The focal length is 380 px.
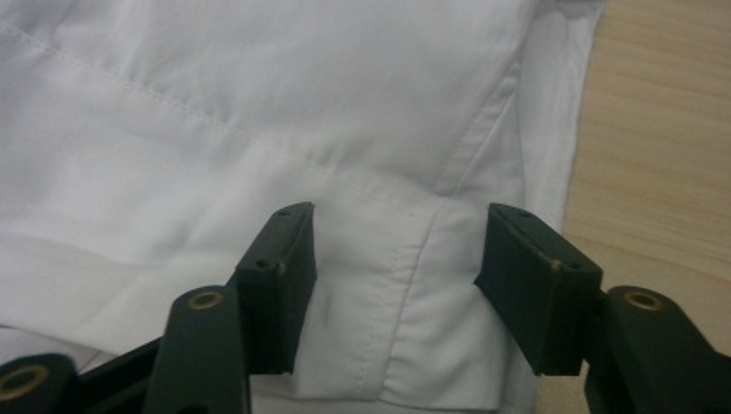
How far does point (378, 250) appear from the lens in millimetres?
96

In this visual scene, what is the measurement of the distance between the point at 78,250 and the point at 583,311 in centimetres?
12.2

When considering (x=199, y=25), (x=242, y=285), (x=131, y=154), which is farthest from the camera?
(x=199, y=25)

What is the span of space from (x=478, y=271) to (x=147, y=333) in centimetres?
8.3

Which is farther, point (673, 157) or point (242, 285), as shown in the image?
point (673, 157)

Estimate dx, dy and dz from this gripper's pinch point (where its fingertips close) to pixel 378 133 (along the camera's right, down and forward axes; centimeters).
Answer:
(-0.5, -2.9, 0.0)

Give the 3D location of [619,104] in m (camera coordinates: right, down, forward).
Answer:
(0.091, -0.037, 0.133)

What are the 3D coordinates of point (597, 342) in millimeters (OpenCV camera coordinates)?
(41, 24, 65)

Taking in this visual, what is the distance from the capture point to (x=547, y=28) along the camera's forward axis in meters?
0.147

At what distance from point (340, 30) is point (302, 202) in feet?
0.243

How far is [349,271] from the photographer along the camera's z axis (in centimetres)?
9.5

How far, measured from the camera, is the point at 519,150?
0.108 m

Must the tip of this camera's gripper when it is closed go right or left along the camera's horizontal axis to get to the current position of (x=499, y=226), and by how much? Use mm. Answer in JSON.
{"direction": "right", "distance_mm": 22}

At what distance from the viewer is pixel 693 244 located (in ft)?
0.369

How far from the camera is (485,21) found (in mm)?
134

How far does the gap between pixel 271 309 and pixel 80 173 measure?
8.8 centimetres

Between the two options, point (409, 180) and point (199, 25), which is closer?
point (409, 180)

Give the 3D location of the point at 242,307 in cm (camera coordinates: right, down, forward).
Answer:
(-2.2, 1.8, 6.9)

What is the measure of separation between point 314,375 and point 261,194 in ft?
0.163

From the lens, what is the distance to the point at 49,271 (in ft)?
0.322

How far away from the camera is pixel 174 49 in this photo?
134 millimetres

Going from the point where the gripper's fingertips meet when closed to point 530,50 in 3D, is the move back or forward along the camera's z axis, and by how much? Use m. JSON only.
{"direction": "forward", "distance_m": 0.025}

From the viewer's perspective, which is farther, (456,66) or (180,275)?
(456,66)

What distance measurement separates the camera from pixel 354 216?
0.328 ft

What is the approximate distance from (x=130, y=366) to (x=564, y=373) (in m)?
0.077

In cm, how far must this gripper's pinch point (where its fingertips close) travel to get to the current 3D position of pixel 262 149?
4.6

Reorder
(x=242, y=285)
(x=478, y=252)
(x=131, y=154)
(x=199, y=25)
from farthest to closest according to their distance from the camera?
1. (x=199, y=25)
2. (x=131, y=154)
3. (x=478, y=252)
4. (x=242, y=285)
